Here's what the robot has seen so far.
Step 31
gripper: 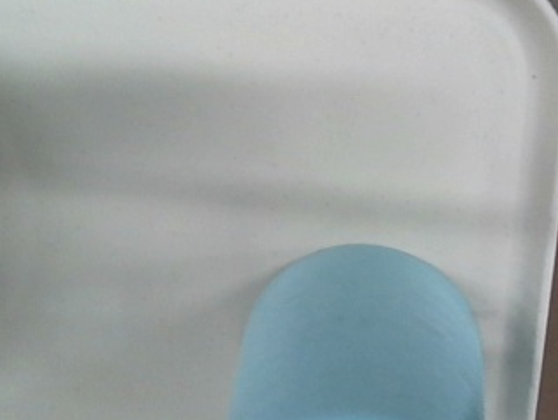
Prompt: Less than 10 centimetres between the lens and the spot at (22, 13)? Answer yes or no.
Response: no

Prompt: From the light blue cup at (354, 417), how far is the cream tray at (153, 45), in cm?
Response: 11.9

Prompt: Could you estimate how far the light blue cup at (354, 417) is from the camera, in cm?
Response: 12.7

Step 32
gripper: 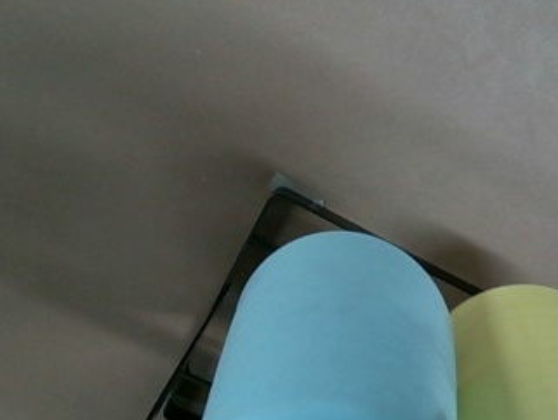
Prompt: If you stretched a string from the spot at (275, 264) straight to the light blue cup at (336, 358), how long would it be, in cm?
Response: 5.9

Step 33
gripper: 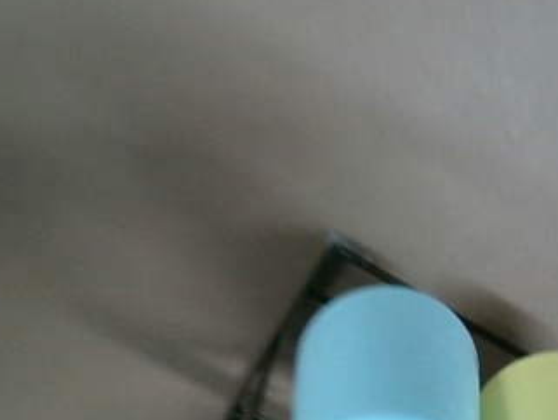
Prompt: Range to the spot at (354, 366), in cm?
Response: 23.0

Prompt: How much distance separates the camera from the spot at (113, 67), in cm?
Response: 34.0

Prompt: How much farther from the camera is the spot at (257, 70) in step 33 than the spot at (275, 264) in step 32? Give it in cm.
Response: 12.8

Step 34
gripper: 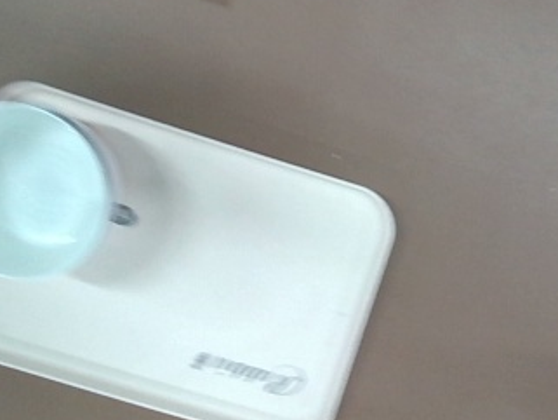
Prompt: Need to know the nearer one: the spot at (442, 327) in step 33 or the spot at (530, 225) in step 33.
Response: spot at (442, 327) in step 33

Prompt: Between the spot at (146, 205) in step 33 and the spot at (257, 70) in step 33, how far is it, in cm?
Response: 8.9

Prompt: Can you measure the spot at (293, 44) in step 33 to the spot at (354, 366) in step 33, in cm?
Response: 16.6

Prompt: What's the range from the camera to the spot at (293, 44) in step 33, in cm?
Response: 32.8

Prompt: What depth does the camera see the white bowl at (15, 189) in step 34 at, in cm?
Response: 51.1

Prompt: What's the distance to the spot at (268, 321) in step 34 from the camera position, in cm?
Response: 52.9

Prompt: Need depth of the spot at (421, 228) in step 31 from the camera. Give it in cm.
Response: 19.6

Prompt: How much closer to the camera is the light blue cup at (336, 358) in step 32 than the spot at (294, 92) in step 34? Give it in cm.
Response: 34.2

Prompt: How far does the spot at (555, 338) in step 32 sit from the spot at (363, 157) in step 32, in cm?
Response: 13.0

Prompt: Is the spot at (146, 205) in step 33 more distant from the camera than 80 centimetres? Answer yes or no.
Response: no

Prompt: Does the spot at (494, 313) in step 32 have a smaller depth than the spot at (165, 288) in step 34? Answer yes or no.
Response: yes

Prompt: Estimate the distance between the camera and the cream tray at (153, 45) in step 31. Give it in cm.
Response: 19.5

